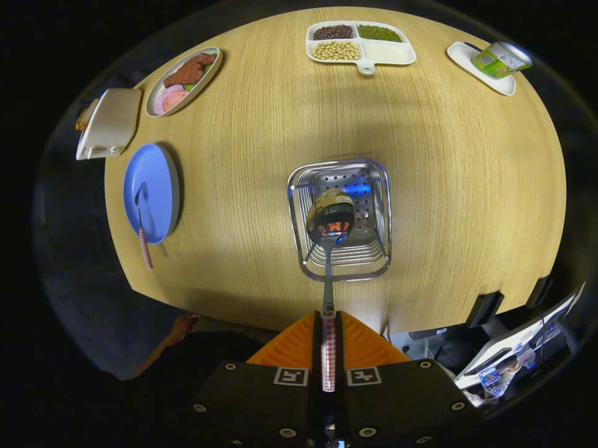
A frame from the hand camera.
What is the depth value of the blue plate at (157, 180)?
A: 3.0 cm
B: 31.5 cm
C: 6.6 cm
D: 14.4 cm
B
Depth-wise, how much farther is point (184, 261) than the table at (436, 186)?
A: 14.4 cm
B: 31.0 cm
A
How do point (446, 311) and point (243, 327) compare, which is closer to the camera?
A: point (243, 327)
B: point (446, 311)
B
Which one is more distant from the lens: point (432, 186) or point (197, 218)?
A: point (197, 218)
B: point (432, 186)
A
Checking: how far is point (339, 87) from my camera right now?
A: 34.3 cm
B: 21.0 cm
B
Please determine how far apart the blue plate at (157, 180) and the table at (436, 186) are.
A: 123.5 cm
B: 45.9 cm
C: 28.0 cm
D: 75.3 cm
B
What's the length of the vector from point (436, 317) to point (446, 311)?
2.2 cm.
